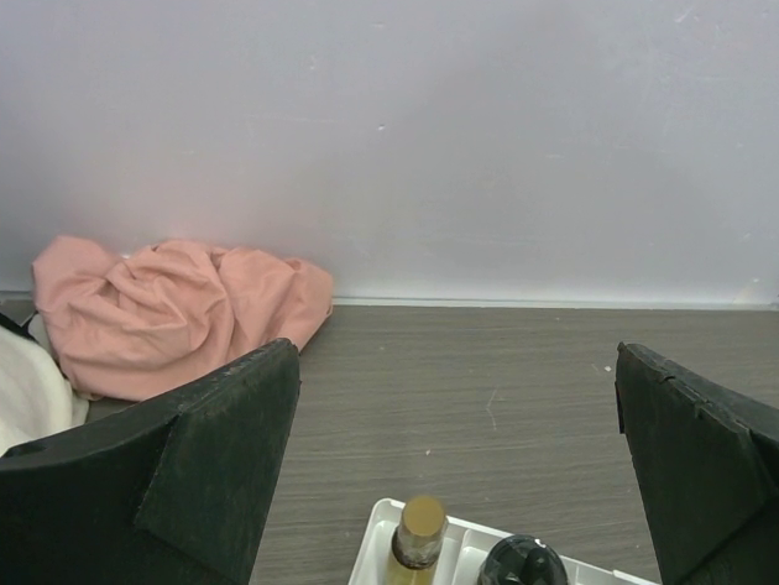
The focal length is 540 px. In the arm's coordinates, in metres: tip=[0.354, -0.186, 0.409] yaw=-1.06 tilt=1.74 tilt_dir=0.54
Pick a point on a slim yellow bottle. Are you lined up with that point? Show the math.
Slim yellow bottle: pixel (417, 541)
Where the gripper would land, going straight down: below the picture
Gap right in the picture ≈ 0.016 m
Gap up in the picture ≈ 0.060 m
Picture right, in the arm's axes = (cos(yaw), sin(yaw)) = (cos(-1.06), sin(-1.06)) = (0.489, -0.872)
Picture up, in the arm's axes = (-sin(yaw), cos(yaw)) = (0.872, 0.489)
Move = gap right · picture right + gap up · picture up = 0.016 · (0.489, -0.872) + 0.060 · (0.872, 0.489) = (0.060, 0.015) m
Goal = tip + move = (0.354, -0.186) + (0.060, 0.015) = (0.414, -0.171) m
Length of the move = √(0.060² + 0.015²) = 0.062 m
Lined up (within 0.02 m)? 0.062 ≥ 0.02, so no
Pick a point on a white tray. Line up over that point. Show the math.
White tray: pixel (471, 538)
Where the gripper would land, going straight down: below the picture
Gap right in the picture ≈ 0.077 m
Gap up in the picture ≈ 0.119 m
Picture right, in the arm's axes = (cos(yaw), sin(yaw)) = (cos(-1.06), sin(-1.06)) = (0.489, -0.872)
Picture up, in the arm's axes = (-sin(yaw), cos(yaw)) = (0.872, 0.489)
Move = gap right · picture right + gap up · picture up = 0.077 · (0.489, -0.872) + 0.119 · (0.872, 0.489) = (0.141, -0.009) m
Goal = tip + move = (0.354, -0.186) + (0.141, -0.009) = (0.495, -0.195) m
Length of the move = √(0.141² + (-0.009)²) = 0.141 m
Lined up to begin with (within 0.02 m)? 0.141 ≥ 0.02, so no
